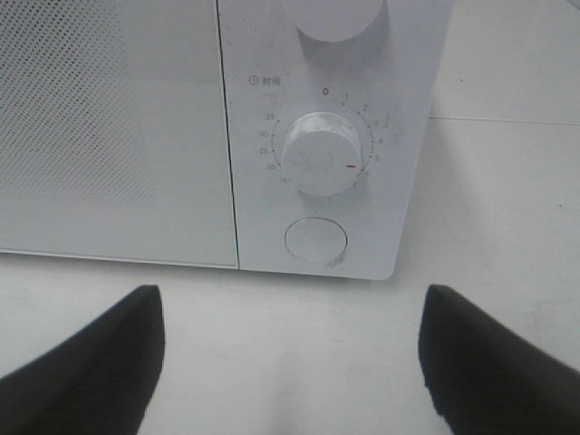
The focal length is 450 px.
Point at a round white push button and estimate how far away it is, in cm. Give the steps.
Location: (315, 241)
Edges: (286, 236), (346, 245)
Apparent span = √((346 - 286)² + (245 - 236)²) = 61 px
Actual span ≈ 3.5 cm
Depth = focal length × actual span / apparent span = 450 × 3.5 / 61 = 25.8 cm
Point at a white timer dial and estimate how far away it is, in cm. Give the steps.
Location: (319, 154)
Edges: (321, 111), (321, 196)
Apparent span = 196 - 111 = 85 px
Actual span ≈ 4.0 cm
Depth = focal length × actual span / apparent span = 450 × 4.0 / 85 = 21.2 cm
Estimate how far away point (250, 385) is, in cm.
23.5
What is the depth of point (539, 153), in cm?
42.8
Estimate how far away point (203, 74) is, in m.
0.205
